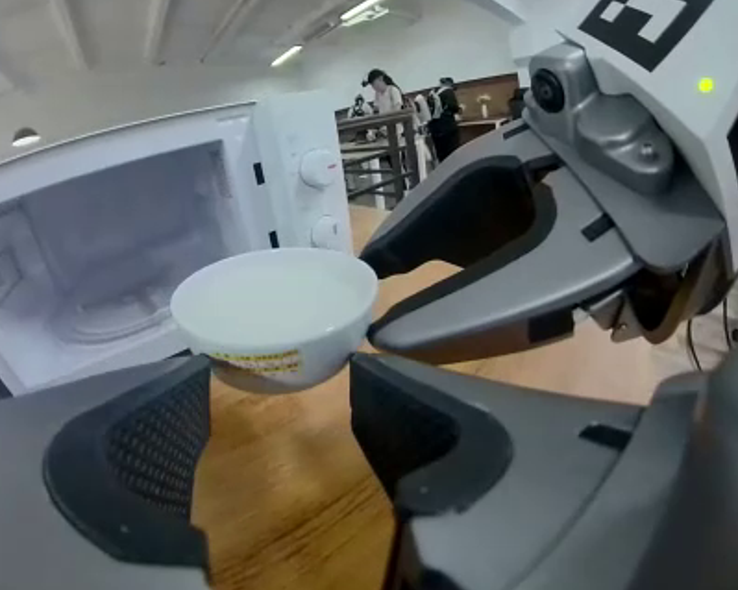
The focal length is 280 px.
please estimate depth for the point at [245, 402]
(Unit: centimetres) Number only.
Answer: 23.8
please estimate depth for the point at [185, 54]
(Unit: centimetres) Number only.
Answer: 293.4
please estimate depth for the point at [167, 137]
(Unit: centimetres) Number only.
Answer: 17.1
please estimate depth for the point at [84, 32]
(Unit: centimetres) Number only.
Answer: 128.7
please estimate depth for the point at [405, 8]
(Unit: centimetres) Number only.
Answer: 319.6
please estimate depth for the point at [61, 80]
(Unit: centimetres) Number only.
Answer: 173.3
